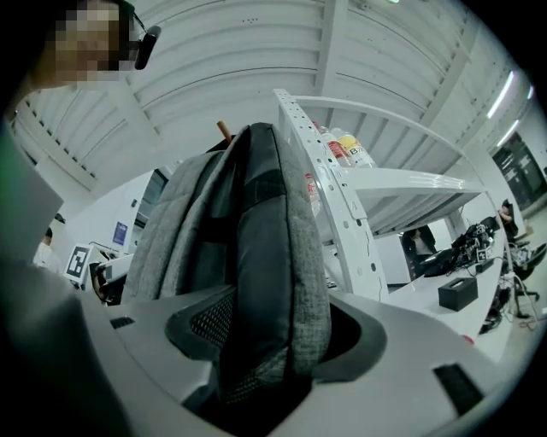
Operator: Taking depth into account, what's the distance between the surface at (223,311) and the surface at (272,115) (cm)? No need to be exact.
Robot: 159 centimeters.
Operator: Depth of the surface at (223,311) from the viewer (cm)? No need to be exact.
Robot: 8 centimeters.
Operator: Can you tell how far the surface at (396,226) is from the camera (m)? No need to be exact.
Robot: 0.67 meters.
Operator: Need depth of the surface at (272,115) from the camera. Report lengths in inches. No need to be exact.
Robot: 46 inches.
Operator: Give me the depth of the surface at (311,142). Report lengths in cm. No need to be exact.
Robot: 22 centimeters.
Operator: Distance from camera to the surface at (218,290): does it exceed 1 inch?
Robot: Yes.
